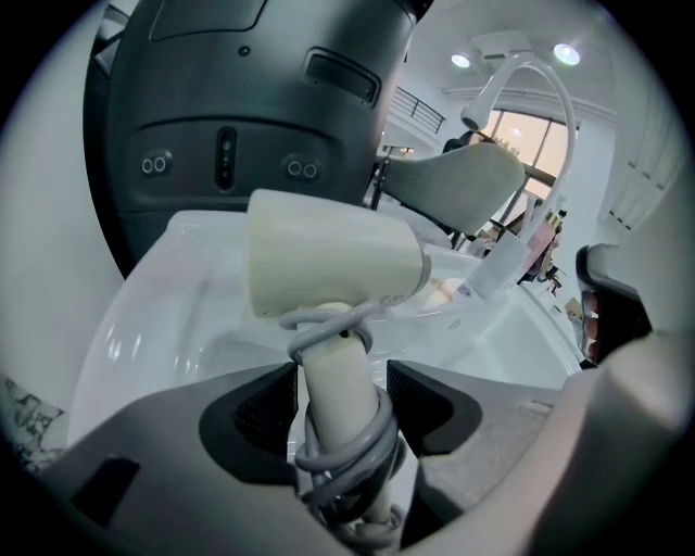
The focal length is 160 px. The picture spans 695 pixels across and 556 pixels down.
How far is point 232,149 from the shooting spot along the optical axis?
6.62 inches

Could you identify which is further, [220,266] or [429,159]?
[429,159]

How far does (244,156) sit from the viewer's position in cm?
18.3

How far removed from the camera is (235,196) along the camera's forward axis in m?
0.213

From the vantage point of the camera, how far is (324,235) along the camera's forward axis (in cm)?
8.6

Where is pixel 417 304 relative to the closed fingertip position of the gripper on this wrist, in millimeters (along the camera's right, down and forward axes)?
(70, -25, 61)

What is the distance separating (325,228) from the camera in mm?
88

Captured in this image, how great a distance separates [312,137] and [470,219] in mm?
509

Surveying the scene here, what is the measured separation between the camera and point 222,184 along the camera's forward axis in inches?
7.58

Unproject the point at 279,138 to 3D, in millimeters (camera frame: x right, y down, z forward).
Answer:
(-98, -205, 185)

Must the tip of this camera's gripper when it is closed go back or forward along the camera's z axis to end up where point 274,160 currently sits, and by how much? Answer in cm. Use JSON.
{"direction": "forward", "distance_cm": 9.4}

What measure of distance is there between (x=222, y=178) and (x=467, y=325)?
16.69 inches

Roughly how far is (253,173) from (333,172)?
0.439ft

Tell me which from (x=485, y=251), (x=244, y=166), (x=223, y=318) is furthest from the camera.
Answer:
(x=485, y=251)

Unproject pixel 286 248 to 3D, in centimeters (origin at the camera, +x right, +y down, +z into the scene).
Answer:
(-3.1, -1.6, 8.0)

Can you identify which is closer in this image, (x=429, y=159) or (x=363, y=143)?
(x=363, y=143)

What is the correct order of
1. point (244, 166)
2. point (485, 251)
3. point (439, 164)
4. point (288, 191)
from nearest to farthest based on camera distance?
point (244, 166) → point (288, 191) → point (439, 164) → point (485, 251)

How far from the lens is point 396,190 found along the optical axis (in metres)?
0.465

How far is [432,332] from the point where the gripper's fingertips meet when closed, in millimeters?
103

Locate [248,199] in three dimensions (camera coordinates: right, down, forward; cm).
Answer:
(-15.9, -12.8, 22.5)

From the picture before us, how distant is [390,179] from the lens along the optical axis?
1.525ft

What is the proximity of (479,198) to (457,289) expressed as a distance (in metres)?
0.359

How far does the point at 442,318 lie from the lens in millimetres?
182

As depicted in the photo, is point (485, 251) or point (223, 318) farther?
point (485, 251)

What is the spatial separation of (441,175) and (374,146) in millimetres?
222

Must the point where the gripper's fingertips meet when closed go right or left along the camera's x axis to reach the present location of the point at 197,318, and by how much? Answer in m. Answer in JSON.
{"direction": "left", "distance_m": 0.098}

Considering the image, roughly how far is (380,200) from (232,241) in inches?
21.59
